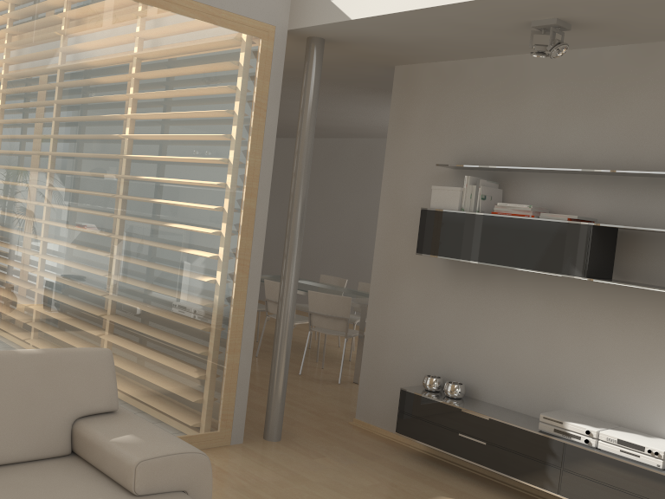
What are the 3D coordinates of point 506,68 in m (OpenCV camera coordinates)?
(1.13, -1.18, 5.01)

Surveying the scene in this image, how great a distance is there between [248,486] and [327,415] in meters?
1.76

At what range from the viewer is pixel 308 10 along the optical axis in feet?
15.6

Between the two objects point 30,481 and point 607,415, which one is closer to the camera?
point 30,481

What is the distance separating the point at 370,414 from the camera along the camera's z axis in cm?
573

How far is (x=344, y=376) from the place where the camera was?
24.6 ft

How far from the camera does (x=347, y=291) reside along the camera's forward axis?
823cm

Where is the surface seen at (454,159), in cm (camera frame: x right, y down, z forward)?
(83, -61, 528)

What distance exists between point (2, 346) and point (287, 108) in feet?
18.0

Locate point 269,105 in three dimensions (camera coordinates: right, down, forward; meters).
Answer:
(-0.40, -0.92, 4.87)

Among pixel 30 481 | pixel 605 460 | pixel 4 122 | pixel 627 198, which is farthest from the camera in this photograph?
pixel 627 198

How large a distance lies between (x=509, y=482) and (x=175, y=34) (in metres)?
3.38

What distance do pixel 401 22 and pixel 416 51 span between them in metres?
0.73

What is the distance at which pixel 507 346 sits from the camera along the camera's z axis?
4.92m

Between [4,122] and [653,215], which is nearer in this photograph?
[4,122]

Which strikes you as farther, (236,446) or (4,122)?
(236,446)

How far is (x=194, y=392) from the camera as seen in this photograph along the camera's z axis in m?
4.72

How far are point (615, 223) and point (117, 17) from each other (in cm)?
301

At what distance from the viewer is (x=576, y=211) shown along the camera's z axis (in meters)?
4.62

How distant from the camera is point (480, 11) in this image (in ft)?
13.3

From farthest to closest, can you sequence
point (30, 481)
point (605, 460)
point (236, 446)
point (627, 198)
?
point (236, 446) → point (627, 198) → point (605, 460) → point (30, 481)

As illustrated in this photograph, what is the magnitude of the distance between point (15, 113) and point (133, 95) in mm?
679

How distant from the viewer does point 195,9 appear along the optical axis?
14.5 feet
